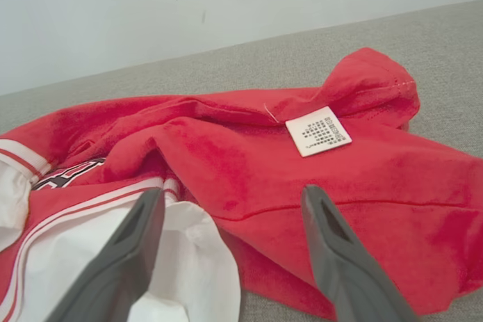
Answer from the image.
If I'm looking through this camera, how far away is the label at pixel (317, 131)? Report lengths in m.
0.184m.

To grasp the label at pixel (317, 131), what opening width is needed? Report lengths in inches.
1.1in.

